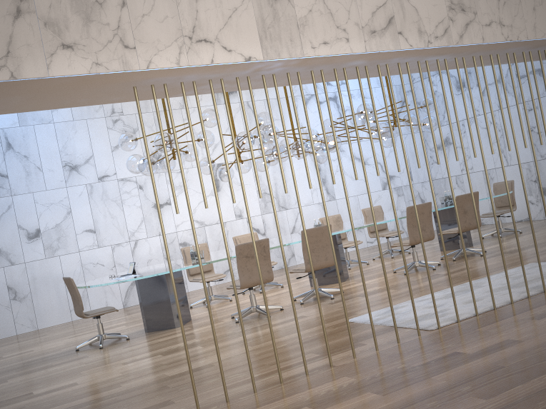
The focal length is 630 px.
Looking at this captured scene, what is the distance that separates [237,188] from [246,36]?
8832 mm

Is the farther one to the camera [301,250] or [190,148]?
[301,250]

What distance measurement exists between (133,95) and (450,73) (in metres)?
11.5

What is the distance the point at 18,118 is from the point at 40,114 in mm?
408

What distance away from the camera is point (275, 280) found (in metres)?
11.9

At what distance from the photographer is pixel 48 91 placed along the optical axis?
444 centimetres

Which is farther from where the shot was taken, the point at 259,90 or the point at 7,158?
the point at 259,90

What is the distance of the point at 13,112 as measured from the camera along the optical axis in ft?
16.0

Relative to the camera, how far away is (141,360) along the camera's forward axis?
691 centimetres

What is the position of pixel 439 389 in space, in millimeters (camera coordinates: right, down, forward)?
(1086, 1208, 4184)

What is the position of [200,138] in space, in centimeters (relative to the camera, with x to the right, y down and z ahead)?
(-110, -101, 956)

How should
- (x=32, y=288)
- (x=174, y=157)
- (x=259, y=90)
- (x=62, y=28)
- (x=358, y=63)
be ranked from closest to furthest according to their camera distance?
(x=62, y=28), (x=358, y=63), (x=174, y=157), (x=32, y=288), (x=259, y=90)

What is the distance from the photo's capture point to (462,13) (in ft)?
19.5

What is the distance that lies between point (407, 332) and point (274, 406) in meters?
1.90

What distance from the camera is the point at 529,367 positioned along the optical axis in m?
4.29

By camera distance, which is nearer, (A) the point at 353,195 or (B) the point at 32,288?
(B) the point at 32,288

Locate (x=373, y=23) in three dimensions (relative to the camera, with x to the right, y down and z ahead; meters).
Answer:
(0.85, -1.54, 5.43)

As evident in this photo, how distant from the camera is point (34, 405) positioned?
574 cm

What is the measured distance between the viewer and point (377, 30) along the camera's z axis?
545 cm

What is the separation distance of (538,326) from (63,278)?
584 cm

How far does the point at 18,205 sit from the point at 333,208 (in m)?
6.92

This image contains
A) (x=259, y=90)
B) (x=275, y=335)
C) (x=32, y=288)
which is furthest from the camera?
(x=259, y=90)

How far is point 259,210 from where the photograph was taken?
13.8 meters
